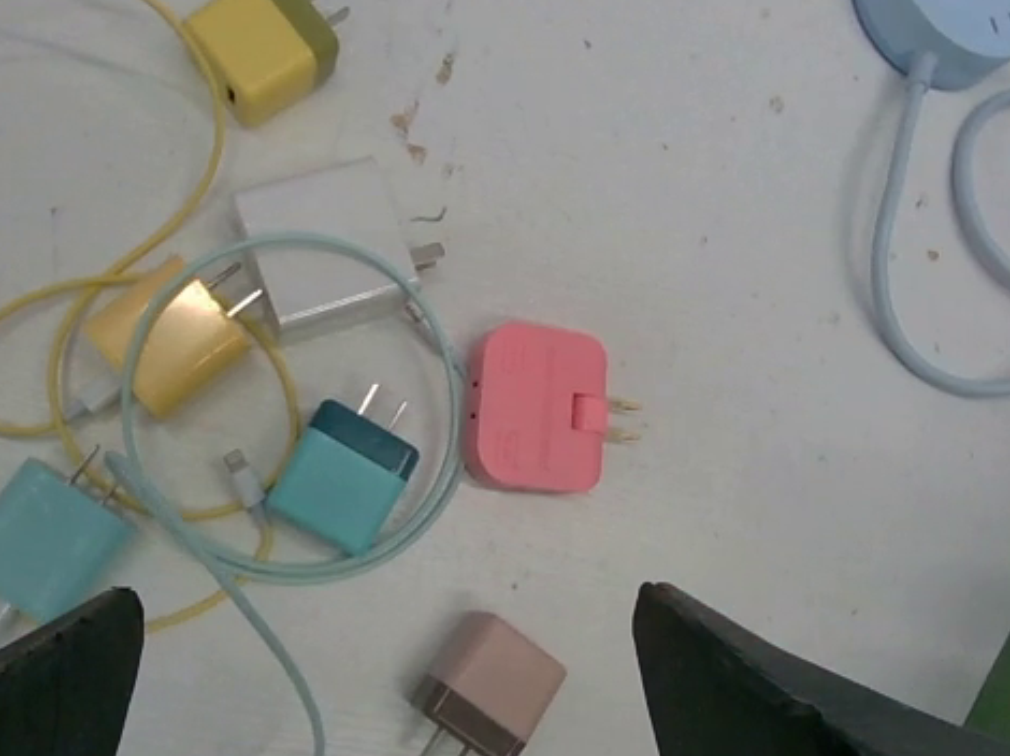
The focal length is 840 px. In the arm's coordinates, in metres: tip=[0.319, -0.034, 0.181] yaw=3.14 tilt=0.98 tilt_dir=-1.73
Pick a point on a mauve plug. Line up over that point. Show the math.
Mauve plug: at (488, 690)
Going straight down, the gripper lands at: (303, 578)
Offset right in the picture ~ 0.065 m
Offset up in the picture ~ -0.039 m
Picture right, in the arm's axes = (cos(yaw), sin(yaw)) = (cos(3.14), sin(3.14)) = (-1.000, 0.002)
Picture up, in the arm's axes = (-sin(yaw), cos(yaw)) = (-0.002, -1.000)
Move = offset right * picture right + offset up * picture up = 0.065 * (-1.000, 0.002) + (-0.039) * (-0.002, -1.000) = (-0.065, 0.039) m
Target = tip + move = (0.319, -0.034) + (-0.065, 0.039) = (0.254, 0.005) m
Distance to move = sqrt((-0.065)**2 + 0.039**2) = 0.076 m
Lined up before moving (within 0.02 m)? 0.076 >= 0.02, so no
